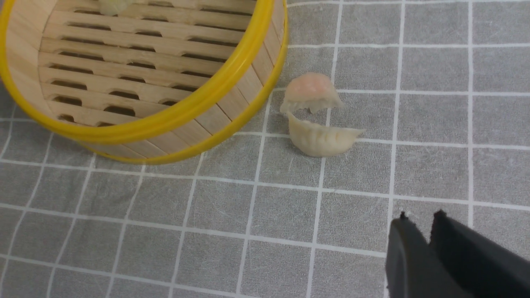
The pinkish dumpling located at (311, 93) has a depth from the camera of 11.1 in.
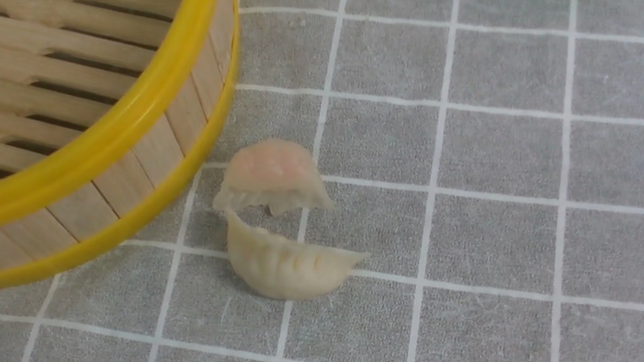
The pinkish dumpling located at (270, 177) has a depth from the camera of 11.1 in.
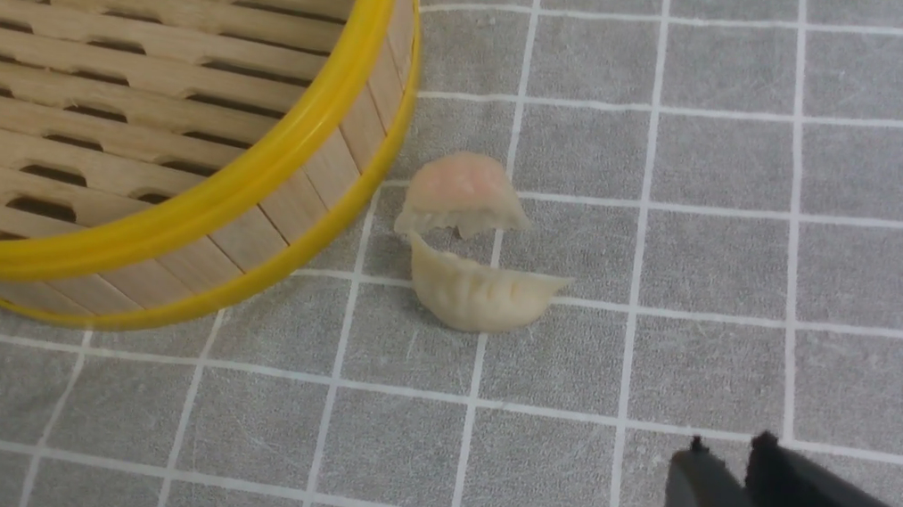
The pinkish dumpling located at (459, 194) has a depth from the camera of 11.1 in.
